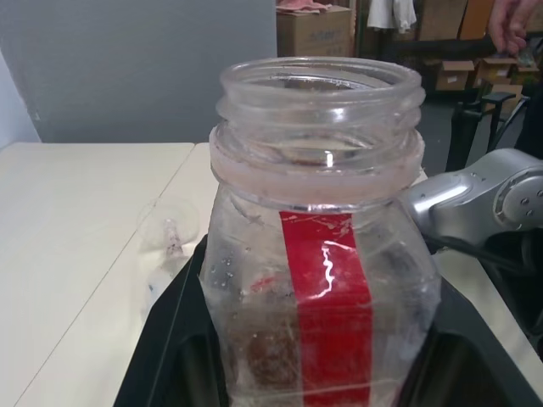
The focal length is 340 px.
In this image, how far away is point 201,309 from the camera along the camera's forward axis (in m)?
0.063

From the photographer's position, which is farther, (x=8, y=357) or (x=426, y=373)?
(x=8, y=357)

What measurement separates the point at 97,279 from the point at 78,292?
0.021 meters

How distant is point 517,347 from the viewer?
262 mm

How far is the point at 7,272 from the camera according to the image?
1.164 feet

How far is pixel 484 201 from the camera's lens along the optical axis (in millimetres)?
237

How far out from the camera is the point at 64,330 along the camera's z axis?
291mm

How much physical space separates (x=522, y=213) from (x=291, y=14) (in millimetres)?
966

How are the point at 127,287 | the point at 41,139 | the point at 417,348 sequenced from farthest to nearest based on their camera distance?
the point at 41,139 → the point at 127,287 → the point at 417,348

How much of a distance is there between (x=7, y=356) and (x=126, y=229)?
16.9 cm

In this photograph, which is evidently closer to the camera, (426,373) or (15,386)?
(426,373)

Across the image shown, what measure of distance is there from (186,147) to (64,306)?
0.352 metres

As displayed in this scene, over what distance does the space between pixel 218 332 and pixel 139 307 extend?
281 millimetres

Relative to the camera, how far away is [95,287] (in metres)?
0.333

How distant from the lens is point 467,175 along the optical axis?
0.256m

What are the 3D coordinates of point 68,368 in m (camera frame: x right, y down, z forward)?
(-0.161, 0.129, 0.262)

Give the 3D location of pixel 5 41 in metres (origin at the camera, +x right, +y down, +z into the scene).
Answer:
(-0.506, -0.317, 0.625)

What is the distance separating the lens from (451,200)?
246 millimetres

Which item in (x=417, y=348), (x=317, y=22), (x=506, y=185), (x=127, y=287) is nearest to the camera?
(x=417, y=348)

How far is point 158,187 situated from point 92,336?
0.241 m

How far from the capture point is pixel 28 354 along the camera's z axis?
0.274 metres

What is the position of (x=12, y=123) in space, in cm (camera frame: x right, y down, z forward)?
(-53.5, -17.3, 67.8)

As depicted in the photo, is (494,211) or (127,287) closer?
(494,211)
